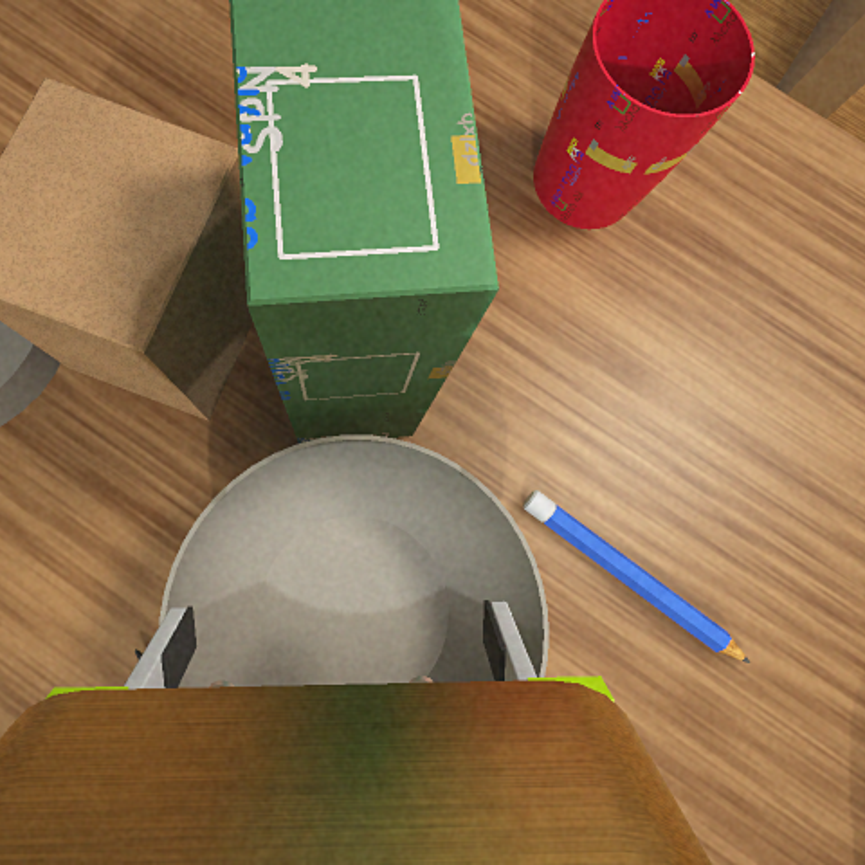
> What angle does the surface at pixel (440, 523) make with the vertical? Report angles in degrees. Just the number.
32
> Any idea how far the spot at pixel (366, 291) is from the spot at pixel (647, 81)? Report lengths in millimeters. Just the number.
223
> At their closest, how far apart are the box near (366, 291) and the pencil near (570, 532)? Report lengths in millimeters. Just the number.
54
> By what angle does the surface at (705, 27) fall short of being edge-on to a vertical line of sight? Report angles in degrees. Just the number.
1
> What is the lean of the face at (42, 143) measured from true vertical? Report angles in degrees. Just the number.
90
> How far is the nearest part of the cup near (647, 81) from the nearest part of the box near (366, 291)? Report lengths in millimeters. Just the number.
76
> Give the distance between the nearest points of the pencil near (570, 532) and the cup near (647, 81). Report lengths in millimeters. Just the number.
124
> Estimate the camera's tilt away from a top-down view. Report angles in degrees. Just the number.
14
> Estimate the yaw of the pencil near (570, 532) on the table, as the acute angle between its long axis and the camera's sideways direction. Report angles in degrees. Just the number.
36
